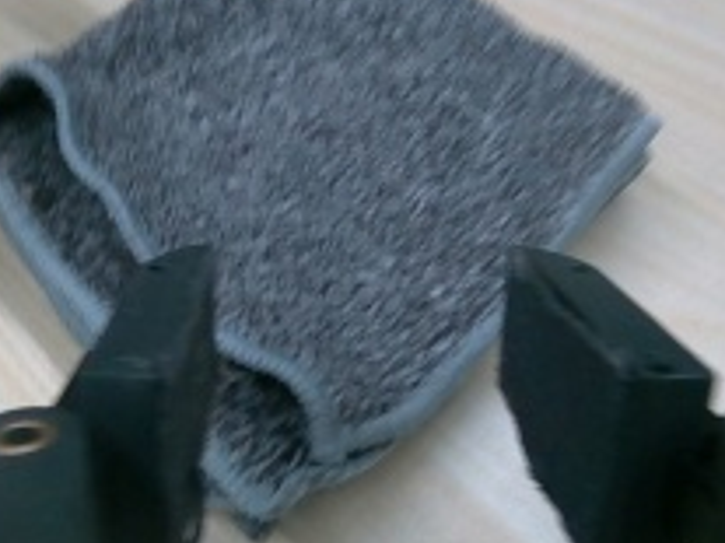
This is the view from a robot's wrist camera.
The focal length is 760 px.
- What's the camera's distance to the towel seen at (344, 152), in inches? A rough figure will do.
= 8
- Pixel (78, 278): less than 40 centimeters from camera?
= Yep
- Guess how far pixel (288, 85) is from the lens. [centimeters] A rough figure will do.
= 21
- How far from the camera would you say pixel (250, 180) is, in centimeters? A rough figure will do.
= 19
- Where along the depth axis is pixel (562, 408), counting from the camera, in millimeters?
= 87
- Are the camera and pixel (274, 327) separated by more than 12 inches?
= Nope
